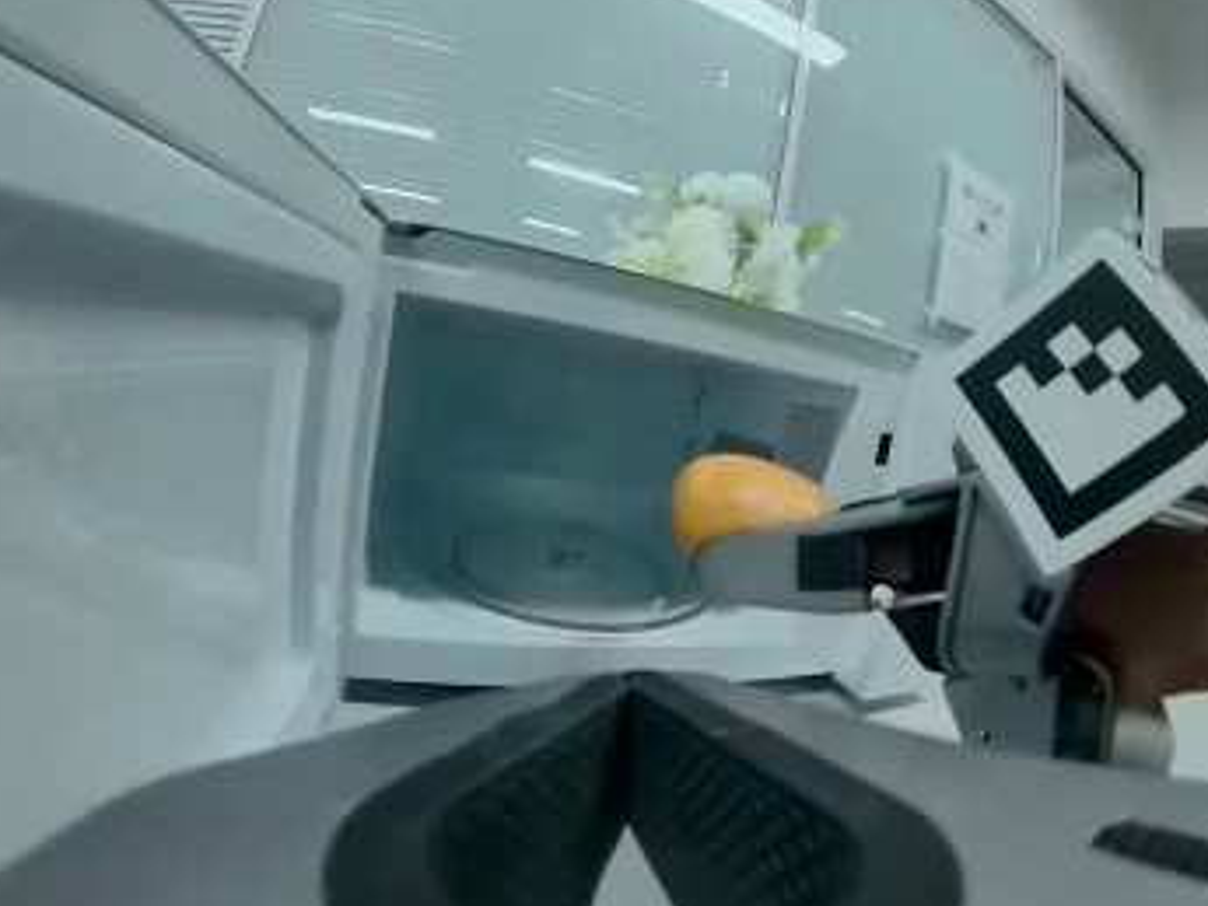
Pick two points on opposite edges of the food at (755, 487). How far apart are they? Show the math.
Physical size ≈ 5.8 cm
Edge pixels: (674, 509), (800, 476)
Size in pixels = √((800 − 674)² + (509 − 476)²) = 130 px
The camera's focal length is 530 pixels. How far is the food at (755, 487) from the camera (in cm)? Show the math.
Distance from the camera = focal length × physical size / size in pixels = 530 × 5.8 / 130 = 23.6 cm
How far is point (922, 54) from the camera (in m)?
1.13
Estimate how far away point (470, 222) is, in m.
0.86
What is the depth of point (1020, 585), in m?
0.11
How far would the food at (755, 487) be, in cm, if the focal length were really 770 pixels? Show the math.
Distance from the camera = focal length × physical size / size in pixels = 770 × 5.8 / 130 = 34.4 cm
